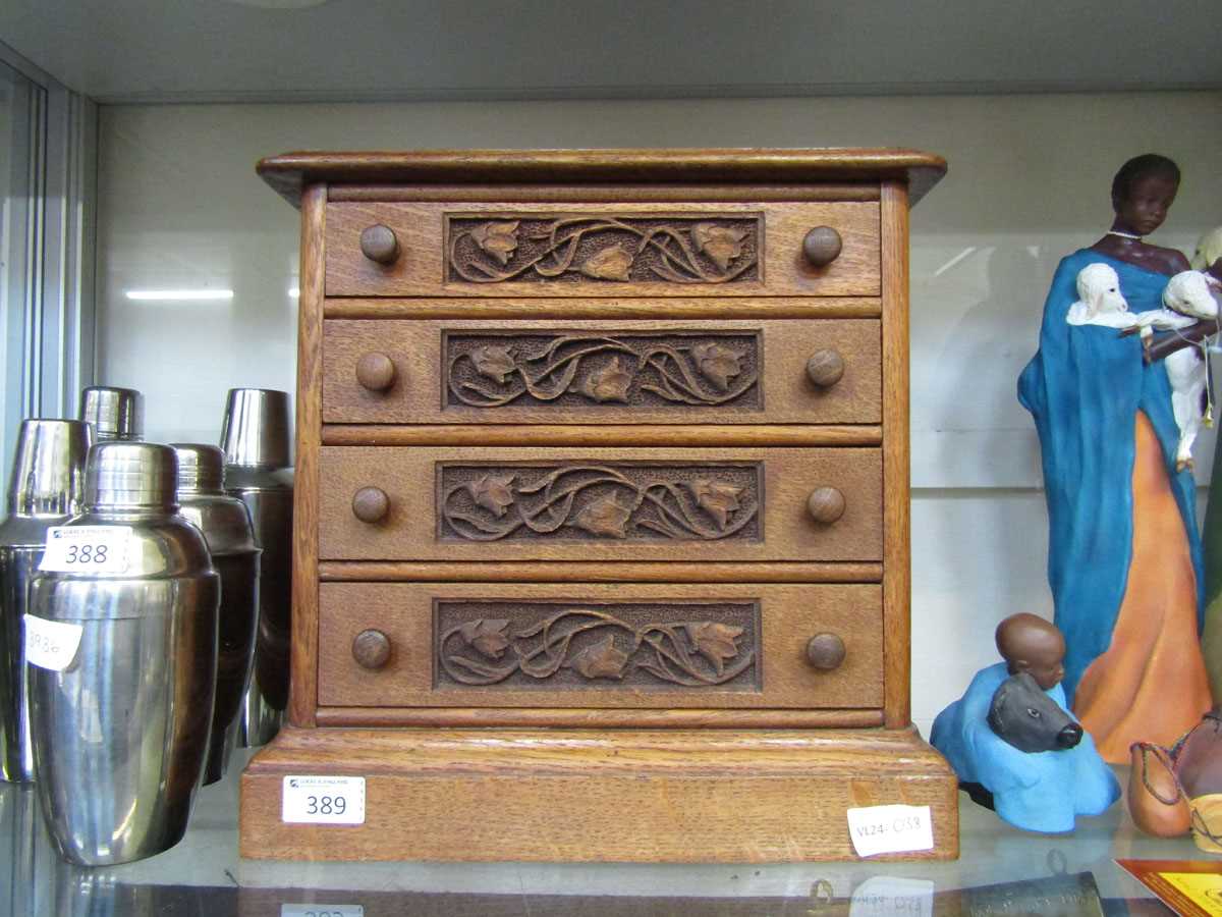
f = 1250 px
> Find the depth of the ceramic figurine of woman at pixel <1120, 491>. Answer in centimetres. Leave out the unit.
67
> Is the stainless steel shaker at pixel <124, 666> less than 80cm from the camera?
Yes.
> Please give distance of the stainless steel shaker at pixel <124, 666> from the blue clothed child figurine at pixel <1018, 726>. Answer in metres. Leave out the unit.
0.41
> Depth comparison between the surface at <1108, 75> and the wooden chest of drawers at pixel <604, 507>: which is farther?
surface at <1108, 75>
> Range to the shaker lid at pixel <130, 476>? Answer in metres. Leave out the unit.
0.56
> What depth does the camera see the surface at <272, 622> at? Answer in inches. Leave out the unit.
28
